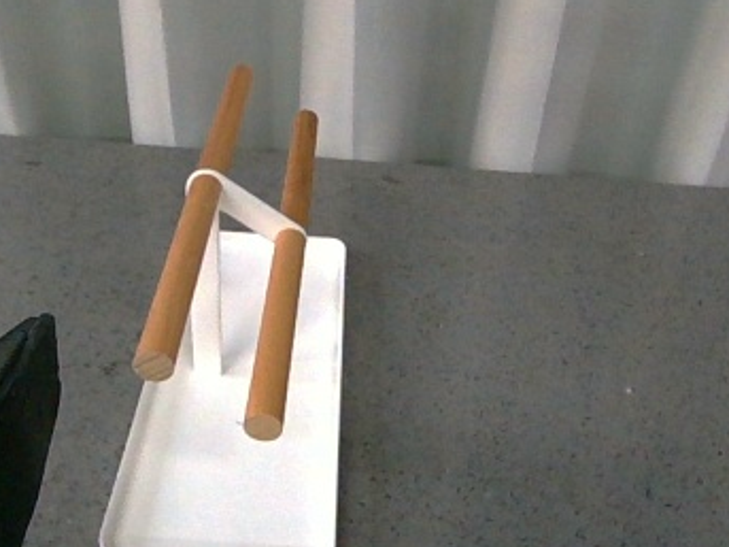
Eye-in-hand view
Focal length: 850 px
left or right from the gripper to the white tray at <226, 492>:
Left.
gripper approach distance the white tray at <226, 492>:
7.8 in.
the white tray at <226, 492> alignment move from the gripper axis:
2.1 in to the left; 10.5 in down.
